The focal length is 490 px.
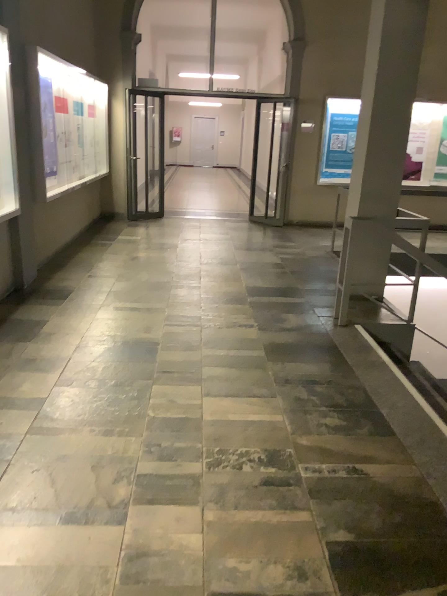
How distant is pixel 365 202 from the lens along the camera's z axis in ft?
15.3

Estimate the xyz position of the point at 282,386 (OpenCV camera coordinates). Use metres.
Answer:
(0.37, 0.60, 3.12)

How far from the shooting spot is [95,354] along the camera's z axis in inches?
135

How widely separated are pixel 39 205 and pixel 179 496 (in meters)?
3.68

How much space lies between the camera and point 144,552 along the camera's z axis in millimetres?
1823

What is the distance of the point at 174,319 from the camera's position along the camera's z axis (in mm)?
4160

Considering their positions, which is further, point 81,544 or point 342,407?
point 342,407

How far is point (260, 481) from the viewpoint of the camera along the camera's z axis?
224cm

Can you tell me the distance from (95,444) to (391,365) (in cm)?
228

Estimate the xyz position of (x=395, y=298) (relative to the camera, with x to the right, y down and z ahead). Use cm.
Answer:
(168, 6, 479)

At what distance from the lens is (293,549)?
1877 mm

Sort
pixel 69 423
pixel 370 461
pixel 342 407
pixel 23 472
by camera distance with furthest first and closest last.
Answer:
pixel 342 407 > pixel 69 423 > pixel 370 461 > pixel 23 472

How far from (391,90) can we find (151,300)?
113 inches

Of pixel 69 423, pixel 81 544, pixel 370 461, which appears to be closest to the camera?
pixel 81 544

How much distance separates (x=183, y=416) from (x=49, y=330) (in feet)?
5.26

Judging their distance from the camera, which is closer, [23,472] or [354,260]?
[23,472]

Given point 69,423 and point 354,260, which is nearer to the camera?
point 69,423

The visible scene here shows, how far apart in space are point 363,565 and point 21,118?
4.19 meters

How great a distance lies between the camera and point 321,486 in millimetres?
2225

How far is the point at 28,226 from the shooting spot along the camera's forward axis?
457 centimetres

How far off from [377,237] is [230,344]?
6.33 ft

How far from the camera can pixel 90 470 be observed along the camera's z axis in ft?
7.38

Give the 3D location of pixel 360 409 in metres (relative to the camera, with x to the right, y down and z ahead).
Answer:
(0.81, 0.70, 2.90)
